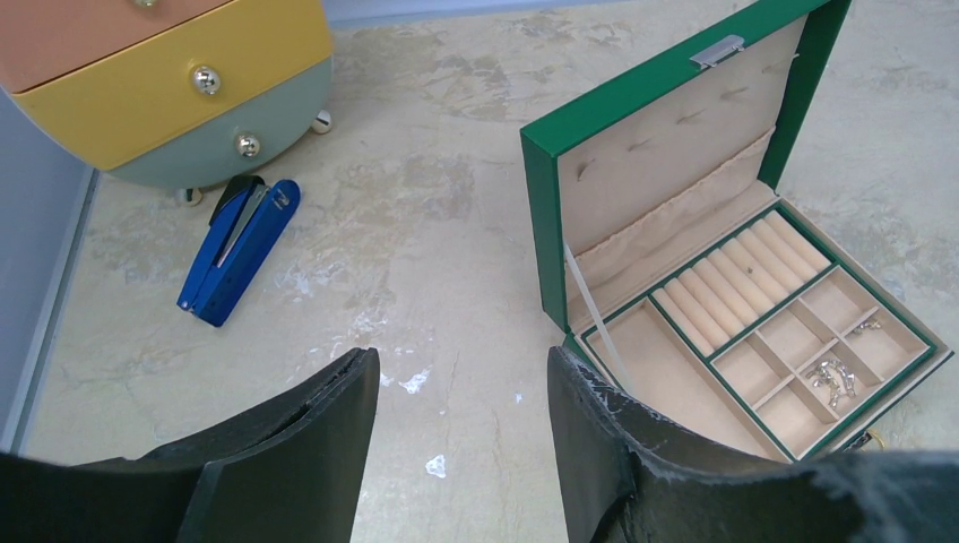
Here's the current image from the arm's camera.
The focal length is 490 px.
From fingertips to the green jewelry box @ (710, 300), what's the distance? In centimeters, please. Distance is 29.3 centimeters.
